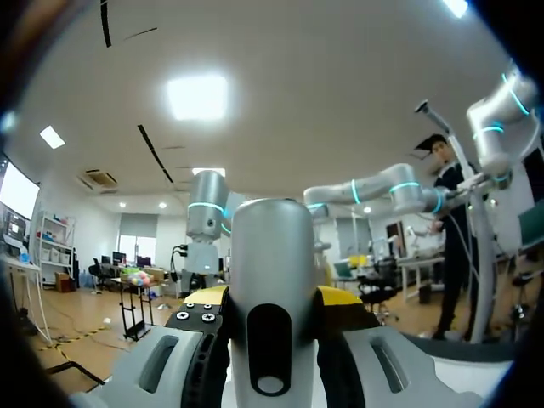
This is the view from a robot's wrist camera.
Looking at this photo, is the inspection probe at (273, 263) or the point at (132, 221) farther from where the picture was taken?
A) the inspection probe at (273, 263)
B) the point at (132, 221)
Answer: B
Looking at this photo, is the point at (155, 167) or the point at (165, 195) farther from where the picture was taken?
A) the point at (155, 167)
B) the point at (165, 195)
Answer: B
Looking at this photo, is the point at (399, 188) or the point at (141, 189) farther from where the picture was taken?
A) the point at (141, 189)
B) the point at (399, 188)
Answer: A
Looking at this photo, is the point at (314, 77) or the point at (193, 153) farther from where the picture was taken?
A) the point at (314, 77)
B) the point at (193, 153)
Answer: B
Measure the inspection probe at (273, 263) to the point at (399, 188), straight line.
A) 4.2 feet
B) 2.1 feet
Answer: B
